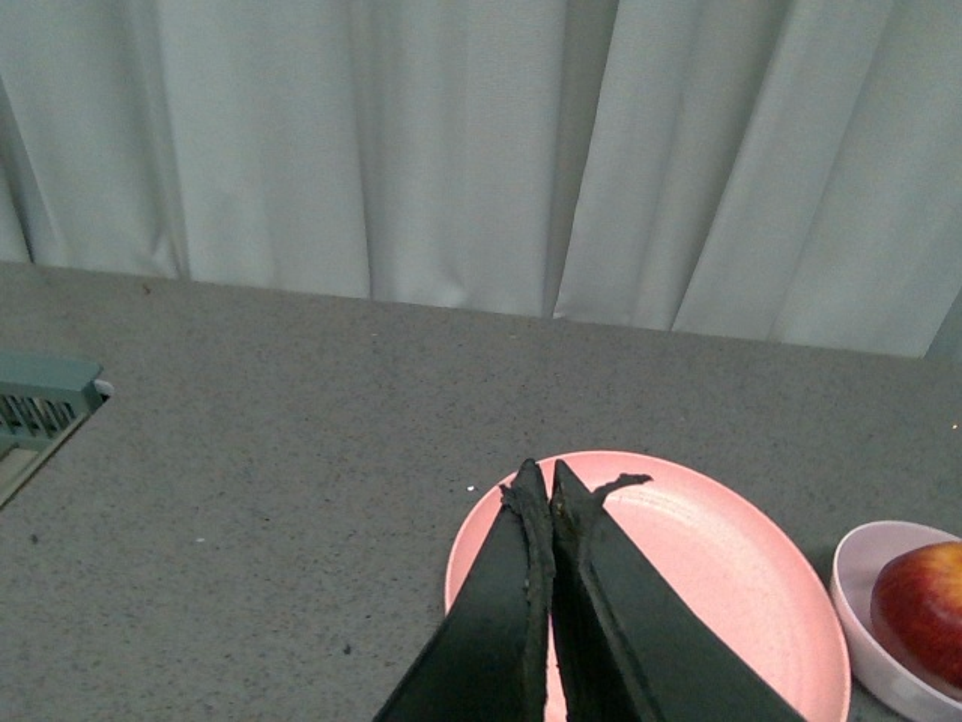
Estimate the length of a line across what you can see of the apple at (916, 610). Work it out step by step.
Actual size ≈ 6.5 cm
Opposite edges: (916, 549), (916, 674)
Apparent size = 674 − 549 = 125 px
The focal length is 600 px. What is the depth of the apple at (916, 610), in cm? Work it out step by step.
Depth = focal length × actual size ÷ apparent size = 600 × 6.5 ÷ 125 = 31.2 cm
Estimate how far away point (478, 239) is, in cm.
60.4
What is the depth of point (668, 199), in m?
0.562
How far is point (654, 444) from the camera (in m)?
0.500
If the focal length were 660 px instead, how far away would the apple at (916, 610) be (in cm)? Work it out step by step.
Depth = focal length × actual size ÷ apparent size = 660 × 6.5 ÷ 125 = 34.3 cm
